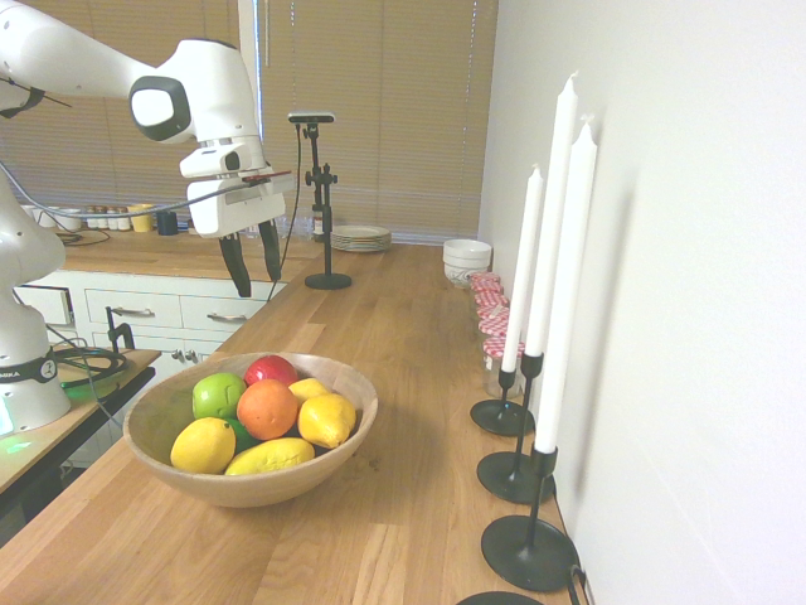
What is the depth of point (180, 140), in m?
0.742
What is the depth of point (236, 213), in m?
0.715
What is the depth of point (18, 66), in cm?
73.5
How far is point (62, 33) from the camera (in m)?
0.737
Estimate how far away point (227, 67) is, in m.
0.677
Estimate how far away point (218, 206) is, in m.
0.671
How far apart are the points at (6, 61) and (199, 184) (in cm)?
37.9
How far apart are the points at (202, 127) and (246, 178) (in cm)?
8.8
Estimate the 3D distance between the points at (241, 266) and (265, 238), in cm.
9.7
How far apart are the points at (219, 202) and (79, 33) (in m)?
0.384
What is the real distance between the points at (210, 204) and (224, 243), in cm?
7.5
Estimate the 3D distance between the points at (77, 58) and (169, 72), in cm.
19.2
